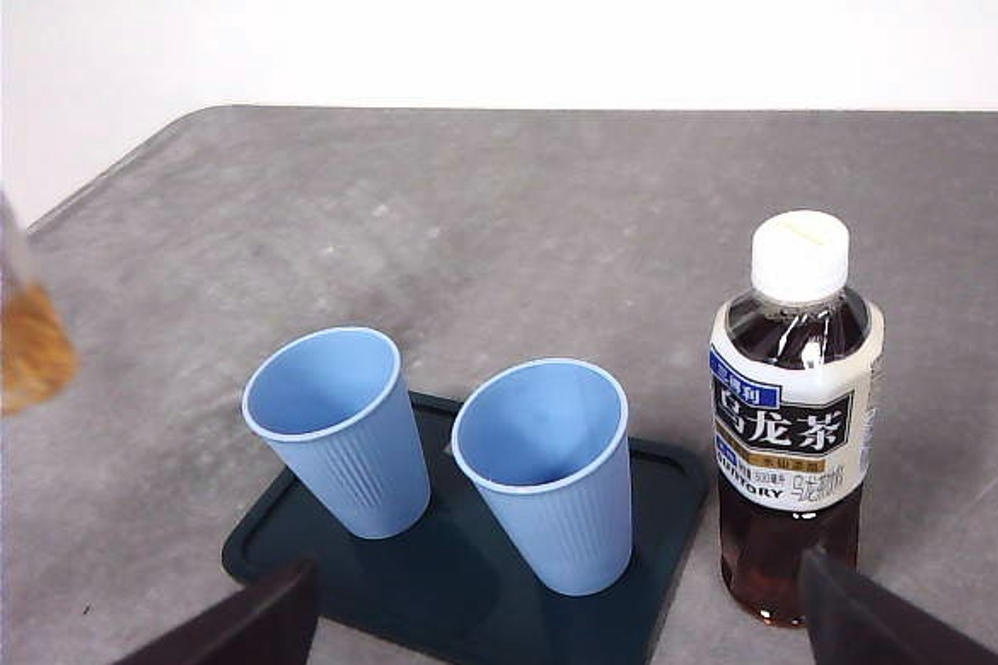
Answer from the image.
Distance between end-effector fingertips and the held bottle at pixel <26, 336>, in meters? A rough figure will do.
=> 0.32 meters
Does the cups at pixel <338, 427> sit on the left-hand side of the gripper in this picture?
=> yes
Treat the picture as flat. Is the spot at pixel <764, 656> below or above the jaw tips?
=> below
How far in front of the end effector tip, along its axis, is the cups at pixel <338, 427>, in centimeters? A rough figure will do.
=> 24 centimeters
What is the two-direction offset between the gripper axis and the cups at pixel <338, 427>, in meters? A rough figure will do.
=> left 0.11 meters / down 0.08 meters
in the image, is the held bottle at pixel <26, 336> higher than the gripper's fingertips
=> yes
